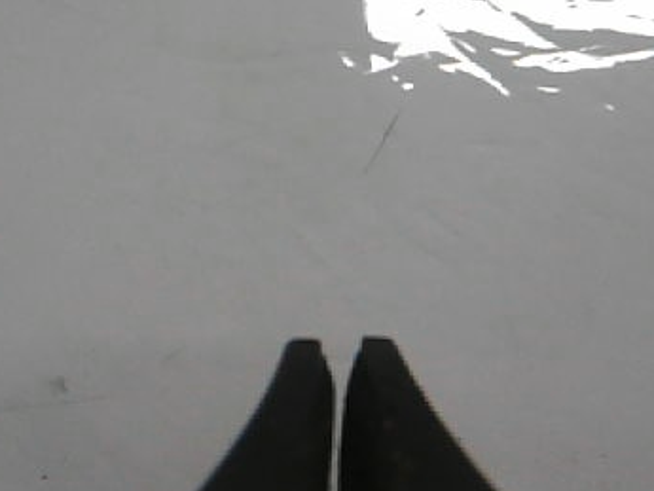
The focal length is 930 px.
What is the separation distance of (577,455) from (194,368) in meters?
0.079

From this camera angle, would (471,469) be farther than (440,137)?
No

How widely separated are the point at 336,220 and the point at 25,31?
0.282 ft

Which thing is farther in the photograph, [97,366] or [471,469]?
[97,366]

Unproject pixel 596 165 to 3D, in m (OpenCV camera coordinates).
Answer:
(0.061, -0.018, 0.210)

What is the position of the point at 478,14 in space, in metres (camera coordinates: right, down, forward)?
(0.037, -0.056, 0.220)

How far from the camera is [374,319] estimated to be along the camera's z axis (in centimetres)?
20.0

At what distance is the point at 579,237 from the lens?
0.206 m

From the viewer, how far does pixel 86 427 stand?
0.634 ft

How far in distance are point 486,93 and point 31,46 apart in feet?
0.349

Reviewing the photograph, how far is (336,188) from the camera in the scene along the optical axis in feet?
0.682

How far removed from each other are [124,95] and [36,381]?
65 mm

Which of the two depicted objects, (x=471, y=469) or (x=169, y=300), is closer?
(x=471, y=469)

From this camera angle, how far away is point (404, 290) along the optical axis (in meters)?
0.202

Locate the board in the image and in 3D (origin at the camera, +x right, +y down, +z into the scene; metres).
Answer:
[112, 8], at (-0.051, -0.056, 0.218)

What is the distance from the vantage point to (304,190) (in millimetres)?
208

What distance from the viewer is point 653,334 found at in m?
0.200

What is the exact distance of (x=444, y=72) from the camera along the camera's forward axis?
216mm
